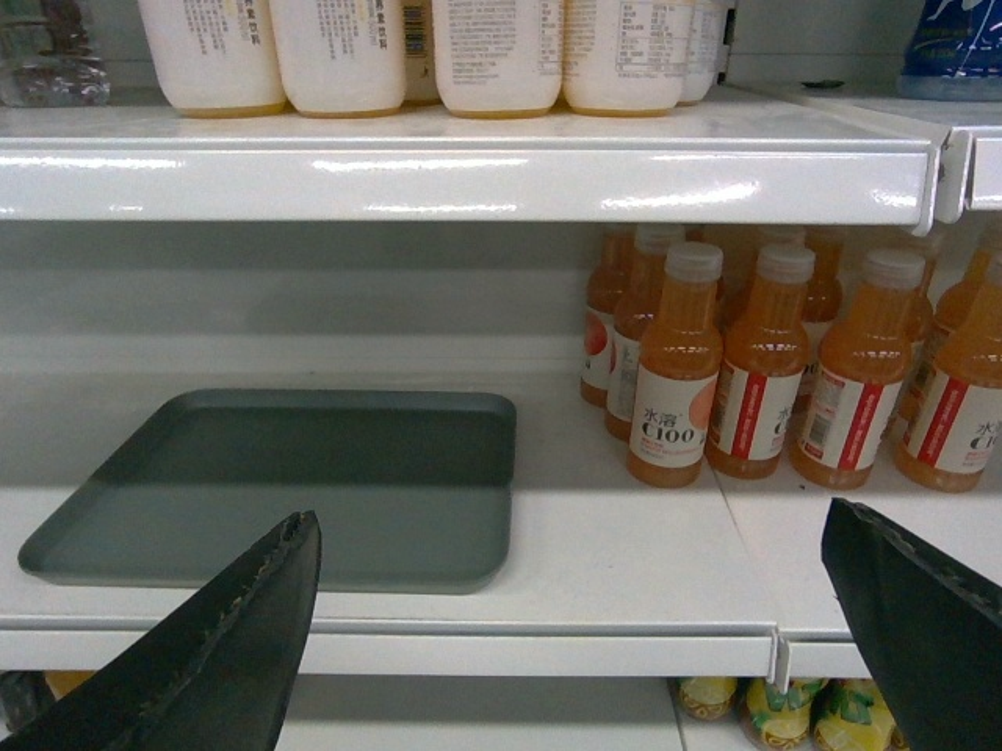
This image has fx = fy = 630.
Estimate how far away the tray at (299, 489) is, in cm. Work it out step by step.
True span ≈ 34.5 cm
Opposite edges: (83, 484), (509, 494)
Span in the image = sqrt((509 - 83)^2 + (494 - 484)^2) = 426 px
Depth = focal length * true span / span in the image = 630 * 34.5 / 426 = 51.0 cm
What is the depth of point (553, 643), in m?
0.396
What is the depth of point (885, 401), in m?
0.485
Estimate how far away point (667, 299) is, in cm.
47.1
